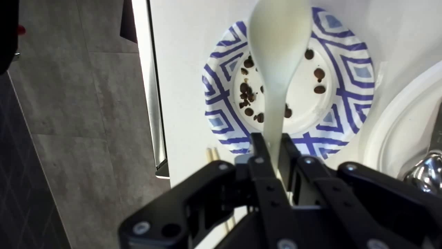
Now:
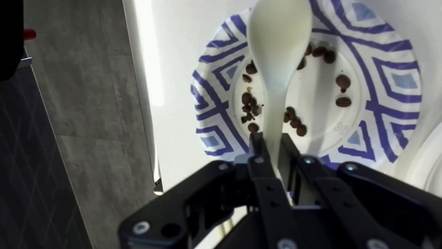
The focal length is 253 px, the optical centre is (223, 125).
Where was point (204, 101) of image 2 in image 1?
[212, 89]
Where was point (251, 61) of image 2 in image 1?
[249, 57]
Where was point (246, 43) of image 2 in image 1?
[246, 42]
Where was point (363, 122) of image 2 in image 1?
[334, 105]
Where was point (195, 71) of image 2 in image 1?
[206, 64]
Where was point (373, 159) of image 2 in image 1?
[342, 132]
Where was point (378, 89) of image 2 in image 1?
[345, 79]
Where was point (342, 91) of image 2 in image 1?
[319, 81]
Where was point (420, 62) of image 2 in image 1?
[373, 58]
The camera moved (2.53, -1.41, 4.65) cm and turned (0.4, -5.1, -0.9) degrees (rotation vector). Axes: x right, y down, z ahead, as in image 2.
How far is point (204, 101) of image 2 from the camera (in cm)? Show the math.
Match in image 1: (212, 89)
Lens distortion: small
Corrected for the turn = (212, 89) rotated by (-0.4, 5.1, 0.9) degrees = (235, 91)
Disparity in x = 235 - 204 = 31 px
Pixels from centre = 235 - 223 = 12 px
Depth = (focal length * move right - pixels from centre * move ahead) / disparity = (253 * 2.53 - 12 * 4.65) / 31 = (640.09 - 55.8) / 31 = 584.29 / 31 = 18.8 cm
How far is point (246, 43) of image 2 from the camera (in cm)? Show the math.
Match in image 1: (246, 42)
Lens distortion: small
Corrected for the turn = (246, 42) rotated by (-0.4, 5.1, 0.9) degrees = (270, 43)
Disparity in x = 270 - 246 = 24 px
Pixels from centre = 270 - 223 = 47 px
Depth = (focal length * move right - pixels from centre * move ahead) / disparity = (253 * 2.53 - 47 * 4.65) / 24 = (640.09 - 218.55) / 24 = 421.54 / 24 = 17.6 cm
